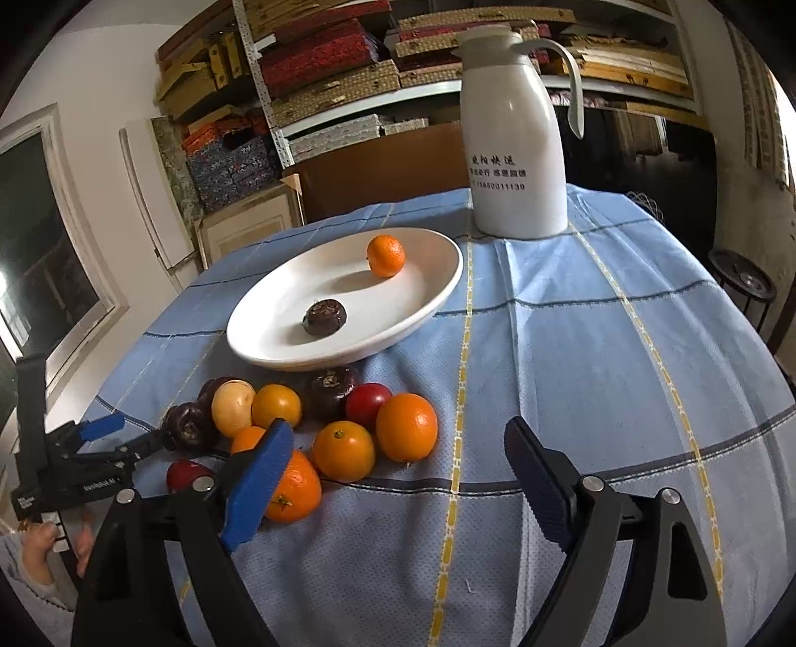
### Looking at the dark purple fruit, how wide is it?
43 millimetres.

### Which sits further from the lens, the dark purple fruit or the orange?
The dark purple fruit.

### Which has the larger distance to the camera, the blue checked cloth or the tall white thermos jug?
The tall white thermos jug.

### How far from the camera would you say the white oval plate is?
350 millimetres.

